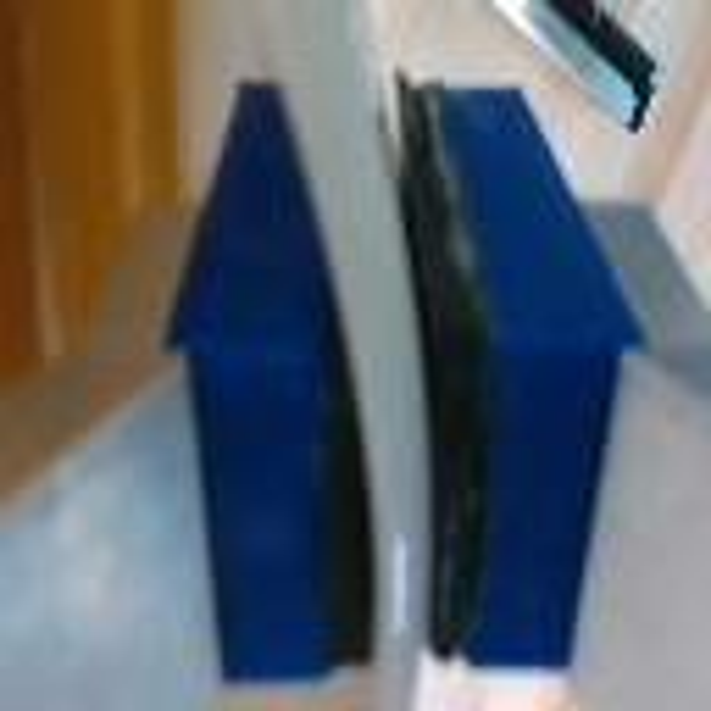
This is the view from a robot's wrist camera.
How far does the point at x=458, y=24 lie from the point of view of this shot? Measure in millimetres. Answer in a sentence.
The range from the camera to the point at x=458, y=24 is 426 mm.

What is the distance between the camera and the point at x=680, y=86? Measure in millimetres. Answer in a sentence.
In camera coordinates, the point at x=680, y=86 has a depth of 452 mm.

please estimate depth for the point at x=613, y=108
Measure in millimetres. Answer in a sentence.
The distance from the camera to the point at x=613, y=108 is 414 mm.

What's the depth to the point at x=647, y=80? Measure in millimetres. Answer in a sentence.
From where the picture was taken, the point at x=647, y=80 is about 427 mm away.

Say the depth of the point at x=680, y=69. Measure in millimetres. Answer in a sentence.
The distance between the lens and the point at x=680, y=69 is 448 mm.

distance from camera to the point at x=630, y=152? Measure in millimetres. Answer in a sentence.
Seen from the camera, the point at x=630, y=152 lies at a depth of 459 mm.

